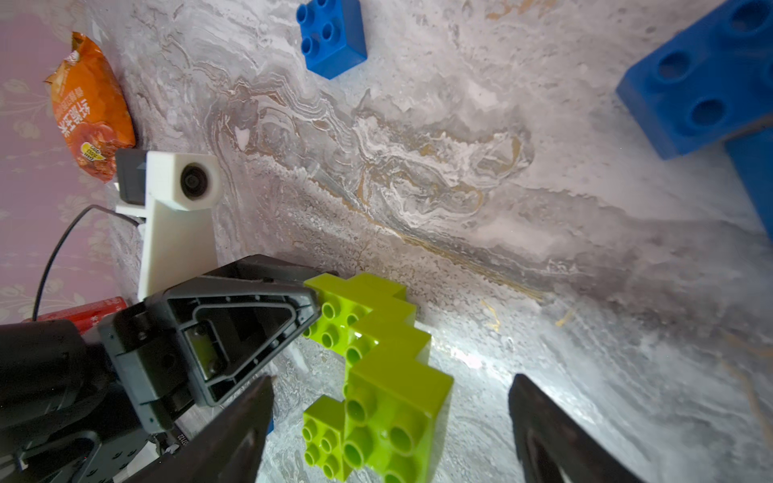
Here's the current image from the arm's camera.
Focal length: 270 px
Input: how far is the blue brick near (696, 91) in front of gripper along the direction its pointing
[1] 0.3 inches
[2] 0.5 inches
[3] 1.1 inches
Output: [3] 1.1 inches
Input: Where is the blue brick near (696, 91) left-right relative to the gripper fingers, and how far?
[1] 3.6 inches to the right
[2] 3.6 inches to the left
Output: [1] 3.6 inches to the right
Input: The gripper should point straight at the lime green brick near (323, 416). How far must it move in each in-plane direction?
[1] 1.6 inches to the right, then 3.2 inches up
[2] 1.6 inches to the left, then 3.2 inches up
[3] 1.6 inches to the left, then 3.2 inches down
[4] 1.6 inches to the right, then 3.2 inches down
Output: [3] 1.6 inches to the left, then 3.2 inches down
Input: Is the lime green brick near (323, 416) beyond where the jaws end up after a 0.68 inches advance along their pointing direction?
[1] No
[2] Yes
Output: [2] Yes
